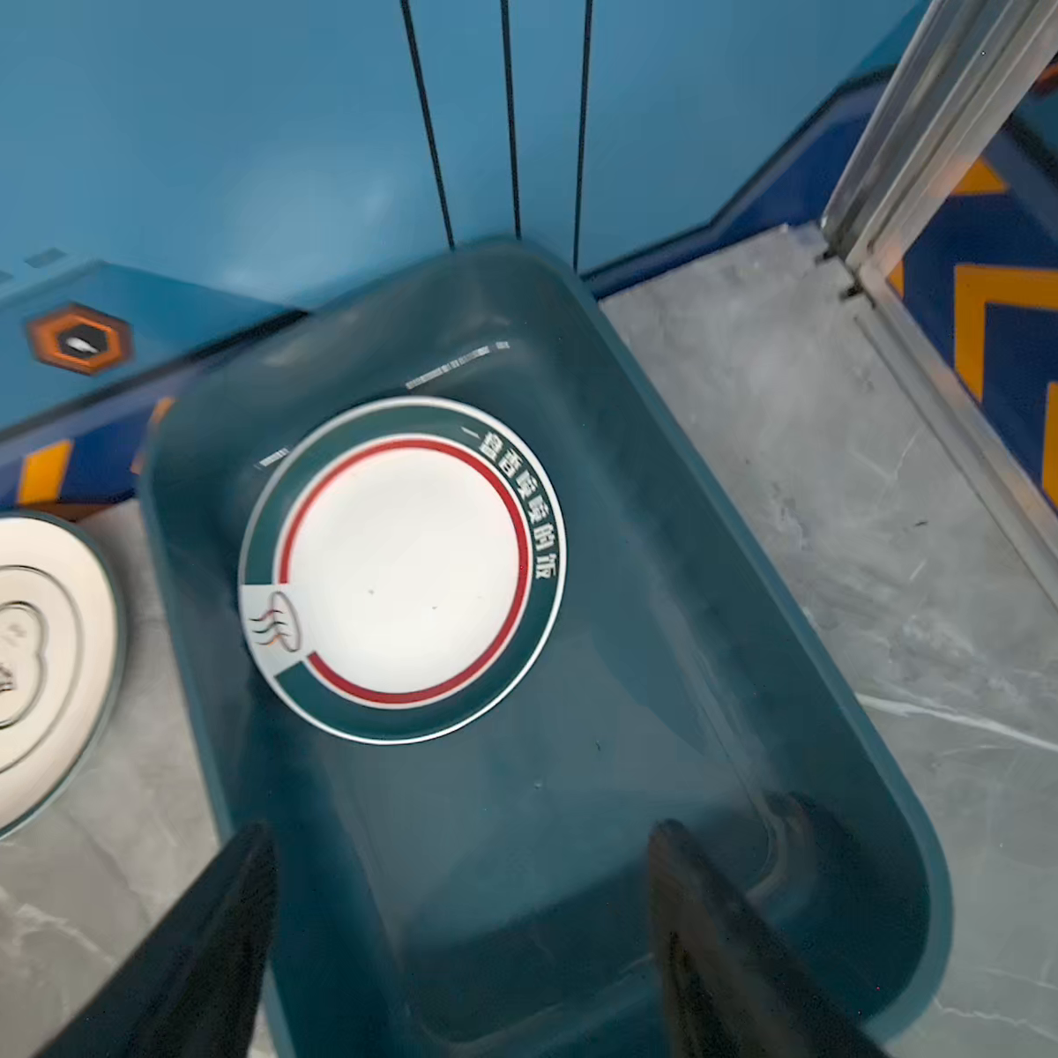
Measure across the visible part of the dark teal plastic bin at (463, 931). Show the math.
Actual size ≈ 25.2 cm
Edges: (204, 774), (798, 609)
Apparent size = √((798 - 204)² + (774 - 609)²) = 616 px
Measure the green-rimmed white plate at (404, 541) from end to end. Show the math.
Actual size ≈ 18.0 cm
Edges: (402, 398), (402, 742)
Apparent size = 742 - 398 = 344 px
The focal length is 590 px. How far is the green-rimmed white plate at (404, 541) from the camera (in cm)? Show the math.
Depth = focal length × actual size / apparent size = 590 × 18.0 / 344 = 30.9 cm
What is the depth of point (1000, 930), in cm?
25.8
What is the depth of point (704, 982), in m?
0.076
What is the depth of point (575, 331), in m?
0.312
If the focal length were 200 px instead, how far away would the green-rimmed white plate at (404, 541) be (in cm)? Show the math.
Depth = focal length × actual size / apparent size = 200 × 18.0 / 344 = 10.5 cm
